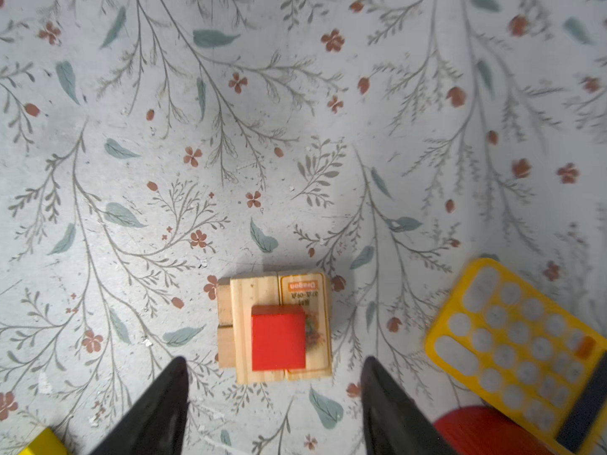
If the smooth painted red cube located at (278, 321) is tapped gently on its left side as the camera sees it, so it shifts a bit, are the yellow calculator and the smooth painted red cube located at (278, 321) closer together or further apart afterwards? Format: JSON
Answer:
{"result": "closer together"}
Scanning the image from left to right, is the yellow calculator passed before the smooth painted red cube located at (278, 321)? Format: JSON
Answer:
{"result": "no"}
